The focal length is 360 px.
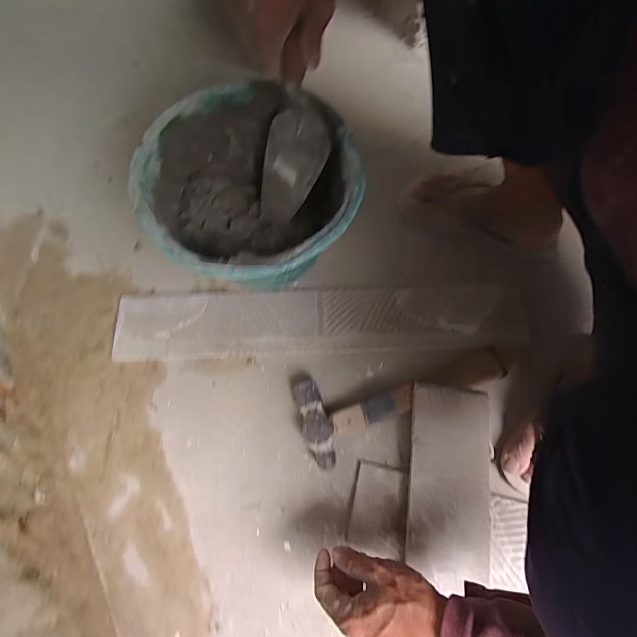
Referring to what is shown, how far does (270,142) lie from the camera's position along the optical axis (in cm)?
46.9

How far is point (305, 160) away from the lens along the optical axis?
0.448 metres

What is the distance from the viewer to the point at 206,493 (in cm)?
46.1

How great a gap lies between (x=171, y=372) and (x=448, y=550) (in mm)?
413

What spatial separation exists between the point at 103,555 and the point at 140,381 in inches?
8.27

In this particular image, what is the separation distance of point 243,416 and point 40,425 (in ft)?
0.889

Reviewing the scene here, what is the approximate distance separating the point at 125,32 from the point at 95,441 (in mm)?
759

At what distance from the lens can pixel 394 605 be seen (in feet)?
1.010

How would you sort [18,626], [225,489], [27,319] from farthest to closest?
[27,319], [225,489], [18,626]

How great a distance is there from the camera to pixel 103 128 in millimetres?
651

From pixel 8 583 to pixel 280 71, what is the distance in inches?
22.39

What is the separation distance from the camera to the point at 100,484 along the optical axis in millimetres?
456

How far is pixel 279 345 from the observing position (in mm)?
513

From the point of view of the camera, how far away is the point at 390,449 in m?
0.478

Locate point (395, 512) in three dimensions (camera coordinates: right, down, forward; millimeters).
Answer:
(94, 238, 444)

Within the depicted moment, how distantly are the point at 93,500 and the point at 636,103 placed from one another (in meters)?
0.740

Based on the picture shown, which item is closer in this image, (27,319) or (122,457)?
(122,457)

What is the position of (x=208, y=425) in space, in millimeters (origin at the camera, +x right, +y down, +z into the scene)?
(-148, 144, 487)

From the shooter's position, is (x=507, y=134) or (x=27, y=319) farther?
(x=27, y=319)

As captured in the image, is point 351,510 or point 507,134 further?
point 351,510

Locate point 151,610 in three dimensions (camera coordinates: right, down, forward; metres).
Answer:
(-0.192, 0.336, 0.416)

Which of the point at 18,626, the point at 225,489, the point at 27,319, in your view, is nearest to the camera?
the point at 18,626

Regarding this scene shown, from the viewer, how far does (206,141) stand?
18.98 inches
